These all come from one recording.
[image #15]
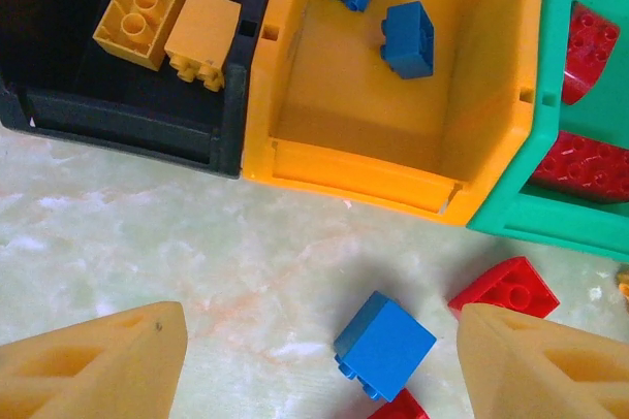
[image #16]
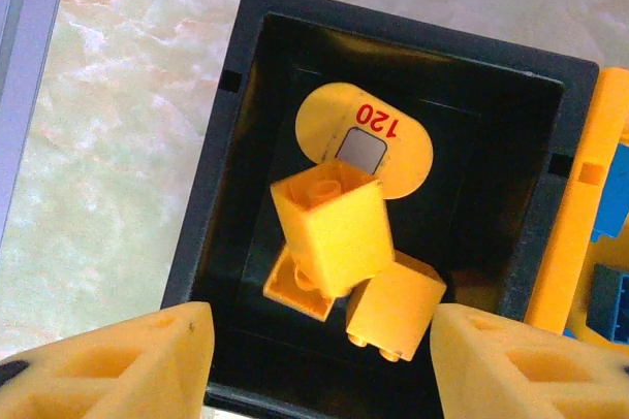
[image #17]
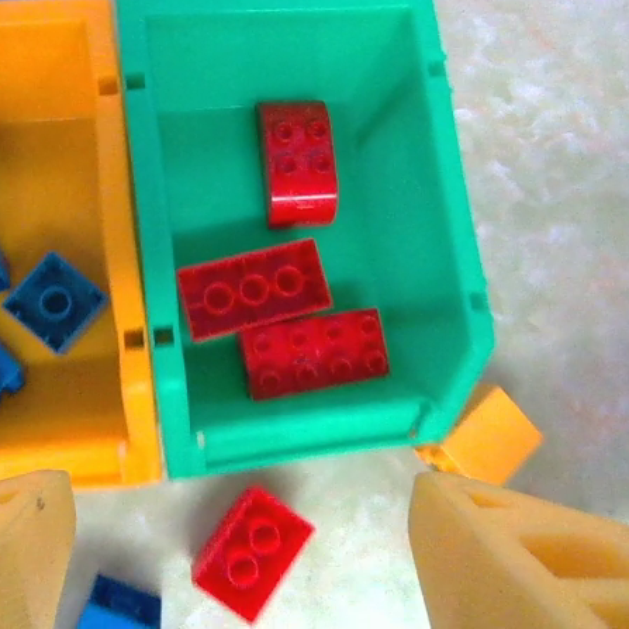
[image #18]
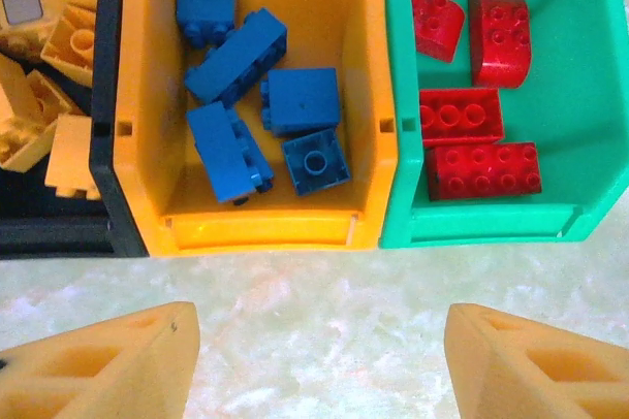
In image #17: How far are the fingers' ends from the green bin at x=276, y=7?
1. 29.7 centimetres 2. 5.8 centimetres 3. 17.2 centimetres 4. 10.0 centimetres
3
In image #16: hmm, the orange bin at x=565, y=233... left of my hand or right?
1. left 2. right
2
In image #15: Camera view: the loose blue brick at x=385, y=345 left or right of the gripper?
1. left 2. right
2
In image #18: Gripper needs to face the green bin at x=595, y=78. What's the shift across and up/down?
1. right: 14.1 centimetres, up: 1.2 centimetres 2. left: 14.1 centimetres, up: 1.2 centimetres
1
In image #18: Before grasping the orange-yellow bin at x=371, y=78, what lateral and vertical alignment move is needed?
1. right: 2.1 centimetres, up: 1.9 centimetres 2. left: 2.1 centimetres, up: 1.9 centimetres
1
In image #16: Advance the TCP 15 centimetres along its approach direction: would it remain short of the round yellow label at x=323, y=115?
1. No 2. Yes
1
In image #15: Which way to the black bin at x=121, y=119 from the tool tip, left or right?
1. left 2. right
1
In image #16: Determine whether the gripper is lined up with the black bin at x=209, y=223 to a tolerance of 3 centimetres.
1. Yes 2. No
2
